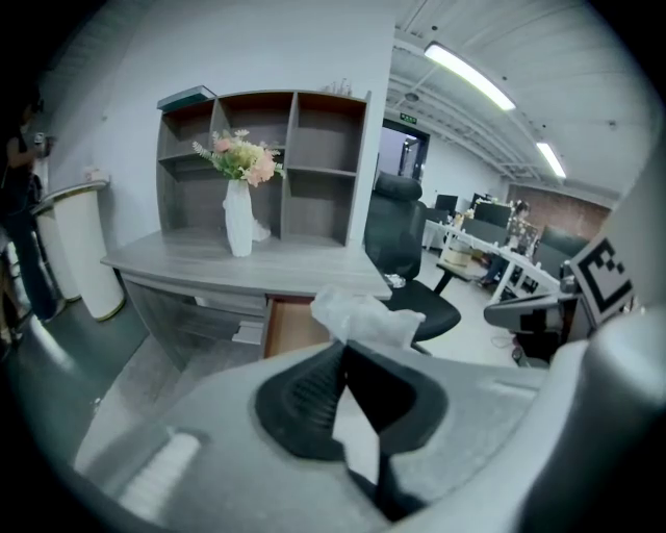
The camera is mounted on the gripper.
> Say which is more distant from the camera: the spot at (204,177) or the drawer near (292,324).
The spot at (204,177)
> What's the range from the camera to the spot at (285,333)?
0.380 metres
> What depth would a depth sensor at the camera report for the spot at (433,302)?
0.808 metres
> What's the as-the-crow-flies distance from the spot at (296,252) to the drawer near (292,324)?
0.223 metres
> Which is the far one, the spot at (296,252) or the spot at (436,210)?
The spot at (436,210)
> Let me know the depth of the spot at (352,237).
0.739 metres
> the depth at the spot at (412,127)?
2.439 metres
